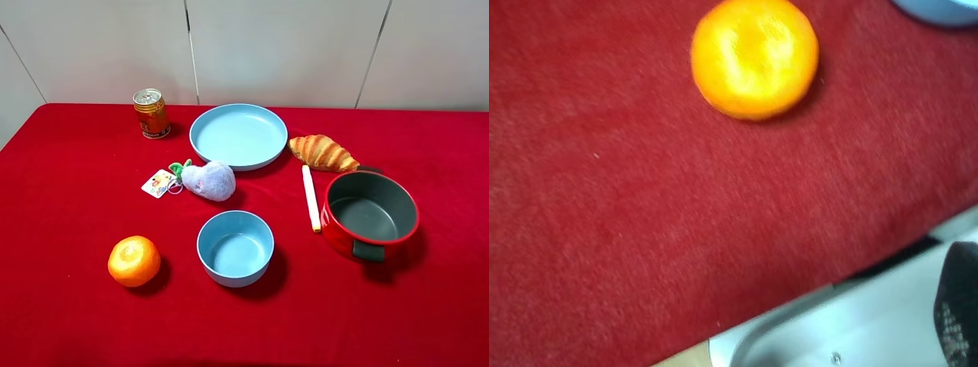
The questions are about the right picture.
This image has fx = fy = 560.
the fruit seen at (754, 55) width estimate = 72 mm
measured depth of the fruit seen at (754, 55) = 308 mm
